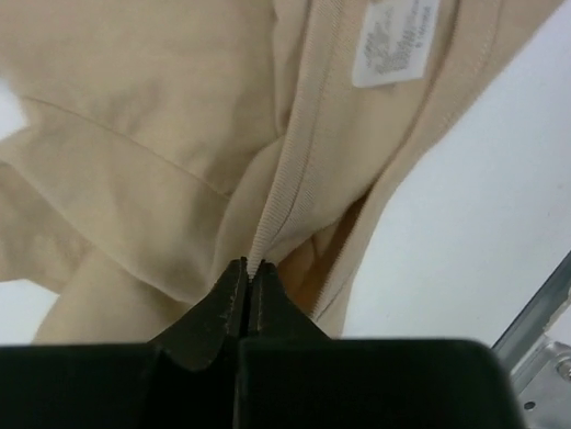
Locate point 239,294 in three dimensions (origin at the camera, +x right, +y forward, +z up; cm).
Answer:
(-1.2, 10.9, -2.0)

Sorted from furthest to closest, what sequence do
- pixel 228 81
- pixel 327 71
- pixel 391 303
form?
1. pixel 391 303
2. pixel 228 81
3. pixel 327 71

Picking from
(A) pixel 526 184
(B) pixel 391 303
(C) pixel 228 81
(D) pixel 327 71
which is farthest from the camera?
(B) pixel 391 303

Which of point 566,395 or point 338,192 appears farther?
point 566,395

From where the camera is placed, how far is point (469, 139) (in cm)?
18.7

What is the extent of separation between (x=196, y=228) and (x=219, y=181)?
0.076 feet

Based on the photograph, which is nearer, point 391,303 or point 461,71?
point 461,71

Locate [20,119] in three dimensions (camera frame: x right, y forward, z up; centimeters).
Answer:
(-11.2, 17.7, 4.0)

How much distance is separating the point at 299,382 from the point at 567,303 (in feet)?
0.760

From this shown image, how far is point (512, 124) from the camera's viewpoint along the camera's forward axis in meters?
0.185

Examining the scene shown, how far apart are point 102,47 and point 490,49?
14.8cm

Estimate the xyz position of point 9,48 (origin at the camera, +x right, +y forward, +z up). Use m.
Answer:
(-0.102, 0.154, 0.061)

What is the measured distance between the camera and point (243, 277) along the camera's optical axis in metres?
0.124

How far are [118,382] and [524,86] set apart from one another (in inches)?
7.69

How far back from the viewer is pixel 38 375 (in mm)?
32

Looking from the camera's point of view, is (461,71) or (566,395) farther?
(566,395)

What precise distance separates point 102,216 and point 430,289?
0.516ft

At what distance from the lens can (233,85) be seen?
171mm

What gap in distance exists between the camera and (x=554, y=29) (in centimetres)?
17.1

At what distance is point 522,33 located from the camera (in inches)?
6.56

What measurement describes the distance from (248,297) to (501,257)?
6.01 inches

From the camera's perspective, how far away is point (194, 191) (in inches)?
7.10

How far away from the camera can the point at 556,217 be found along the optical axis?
203mm
